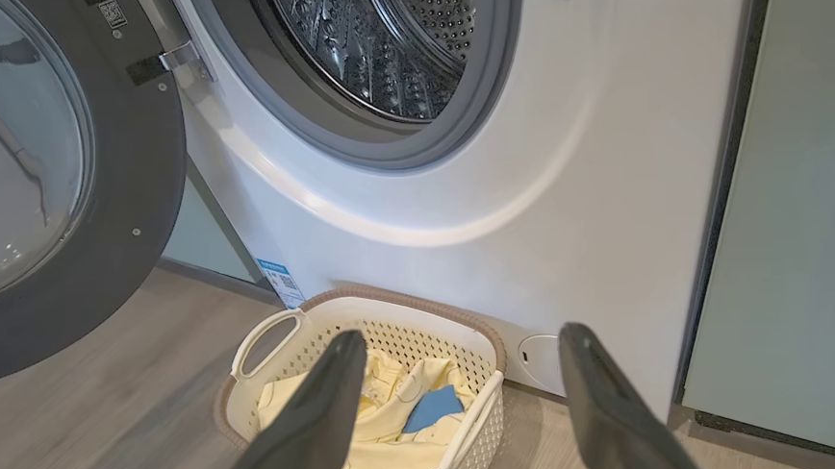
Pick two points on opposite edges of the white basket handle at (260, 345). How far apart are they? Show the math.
Actual span ~ 10.5 cm
Endpoints: (231, 375), (298, 308)
Apparent span = sqrt((298 - 231)**2 + (375 - 308)**2) = 95 px
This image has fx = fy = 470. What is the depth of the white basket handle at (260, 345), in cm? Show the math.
Depth = focal length * actual span / apparent span = 470 * 10.5 / 95 = 51.9 cm
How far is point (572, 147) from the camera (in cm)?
32.6
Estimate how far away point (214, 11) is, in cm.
41.4
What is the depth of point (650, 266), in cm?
36.1
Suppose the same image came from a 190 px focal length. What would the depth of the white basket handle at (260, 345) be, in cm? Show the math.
Depth = focal length * actual span / apparent span = 190 * 10.5 / 95 = 21.0 cm
